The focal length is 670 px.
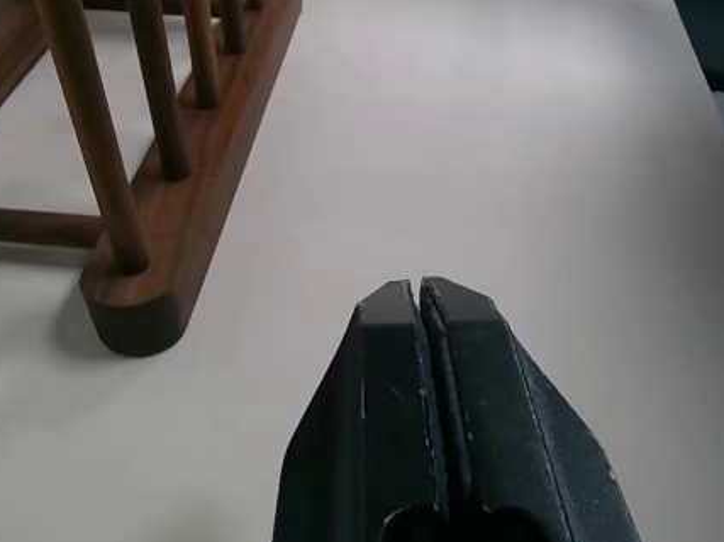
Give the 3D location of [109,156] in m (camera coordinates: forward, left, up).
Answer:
(0.138, 0.053, 0.024)

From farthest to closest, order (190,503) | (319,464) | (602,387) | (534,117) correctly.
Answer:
(534,117) > (602,387) > (190,503) > (319,464)

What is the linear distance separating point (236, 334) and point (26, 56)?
0.162 metres

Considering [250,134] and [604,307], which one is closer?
[604,307]

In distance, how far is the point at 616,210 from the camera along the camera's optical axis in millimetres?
215

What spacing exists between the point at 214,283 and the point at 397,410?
0.125m

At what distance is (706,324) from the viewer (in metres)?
0.184

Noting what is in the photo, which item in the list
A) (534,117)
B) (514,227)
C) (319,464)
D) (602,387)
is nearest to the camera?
(319,464)

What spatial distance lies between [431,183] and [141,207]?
93 mm

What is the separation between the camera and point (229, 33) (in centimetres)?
23.4

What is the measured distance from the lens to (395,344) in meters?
0.077

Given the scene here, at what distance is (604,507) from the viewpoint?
0.204ft

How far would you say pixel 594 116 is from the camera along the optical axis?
0.837 feet

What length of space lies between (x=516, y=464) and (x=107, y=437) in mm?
115

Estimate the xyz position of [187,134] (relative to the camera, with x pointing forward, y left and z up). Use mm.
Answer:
(201, 53, 42)

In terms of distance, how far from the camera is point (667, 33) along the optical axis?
1.015 ft

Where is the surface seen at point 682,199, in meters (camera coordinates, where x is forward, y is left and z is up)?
(0.222, -0.106, 0.024)

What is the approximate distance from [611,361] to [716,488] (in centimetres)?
3.7

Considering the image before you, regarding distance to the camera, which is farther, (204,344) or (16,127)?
(16,127)

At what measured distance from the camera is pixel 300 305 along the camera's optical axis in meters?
0.181

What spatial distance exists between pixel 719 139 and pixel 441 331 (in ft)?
0.718

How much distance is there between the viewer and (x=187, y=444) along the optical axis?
0.151m
